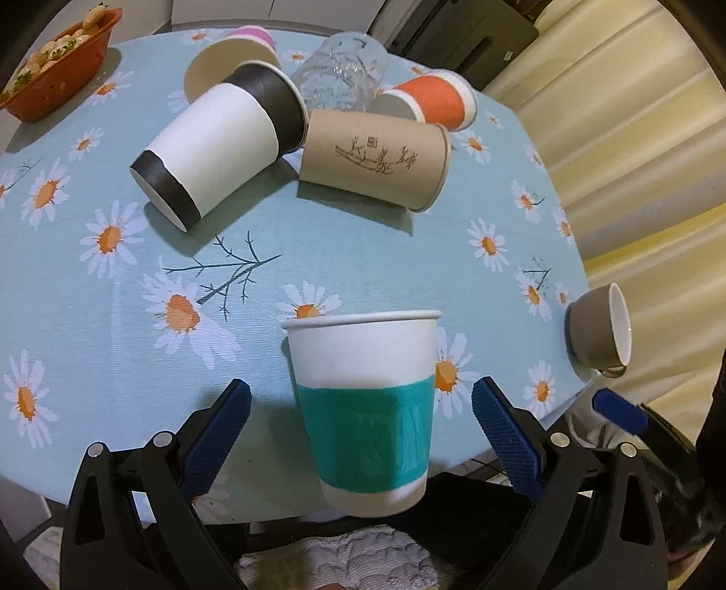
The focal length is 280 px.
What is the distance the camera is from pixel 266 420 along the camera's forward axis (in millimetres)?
138

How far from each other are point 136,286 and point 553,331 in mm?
372

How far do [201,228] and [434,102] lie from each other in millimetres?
205

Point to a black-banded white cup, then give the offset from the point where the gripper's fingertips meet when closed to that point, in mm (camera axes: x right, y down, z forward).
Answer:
(218, 145), offset (-71, -112, -22)

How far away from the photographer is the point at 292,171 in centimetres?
18.1

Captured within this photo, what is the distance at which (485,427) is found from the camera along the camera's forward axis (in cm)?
9.7

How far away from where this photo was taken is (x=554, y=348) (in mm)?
256

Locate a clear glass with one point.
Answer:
[340, 75]

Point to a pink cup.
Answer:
[232,59]

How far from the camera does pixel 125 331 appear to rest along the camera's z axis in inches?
4.52

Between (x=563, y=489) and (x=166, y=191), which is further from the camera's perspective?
(x=166, y=191)

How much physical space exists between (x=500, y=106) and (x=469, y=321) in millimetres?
451

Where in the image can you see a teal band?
(363, 409)

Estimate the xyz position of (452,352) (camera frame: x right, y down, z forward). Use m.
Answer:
(0.065, 0.036, 0.197)

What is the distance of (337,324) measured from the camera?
9.7cm

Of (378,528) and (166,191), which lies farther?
(378,528)

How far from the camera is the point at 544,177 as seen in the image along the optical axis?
14.25 inches

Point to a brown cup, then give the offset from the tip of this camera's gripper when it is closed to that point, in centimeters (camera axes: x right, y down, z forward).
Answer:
(377, 159), offset (0.8, -12.0, 1.9)

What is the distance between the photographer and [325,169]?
6.11 inches

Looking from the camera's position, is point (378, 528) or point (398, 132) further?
point (378, 528)

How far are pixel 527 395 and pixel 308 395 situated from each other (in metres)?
0.216

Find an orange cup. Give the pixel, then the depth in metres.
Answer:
(431, 102), 0.184 metres

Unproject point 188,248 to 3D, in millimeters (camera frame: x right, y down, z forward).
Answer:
(-105, -33, 141)
